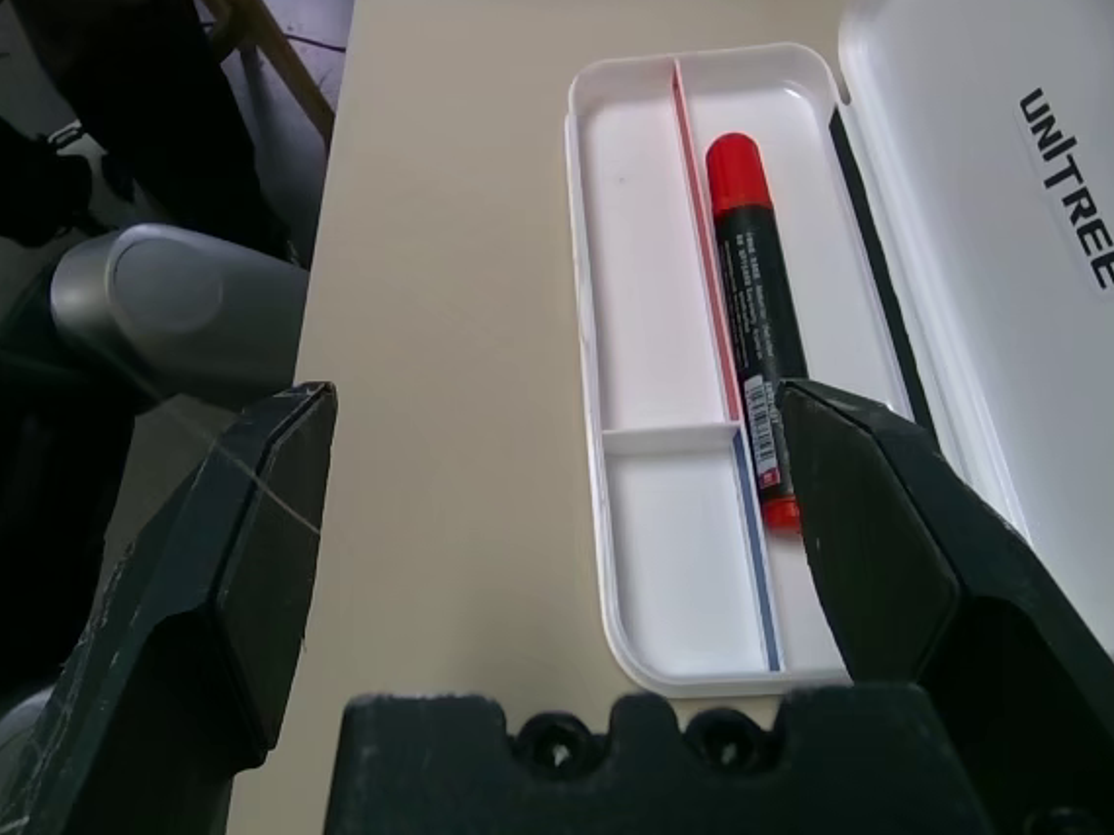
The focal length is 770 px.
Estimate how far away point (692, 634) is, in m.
0.183
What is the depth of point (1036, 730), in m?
0.071
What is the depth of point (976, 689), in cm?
7.8
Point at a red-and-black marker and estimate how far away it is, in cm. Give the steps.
Location: (765, 331)
Endpoints: (732, 338), (795, 327)
Size in pixels = sqrt((795 - 732)^2 + (338 - 327)^2) = 64 px
Real size ≈ 1.7 cm
Depth = focal length * real size / size in pixels = 770 * 1.7 / 64 = 20.5 cm
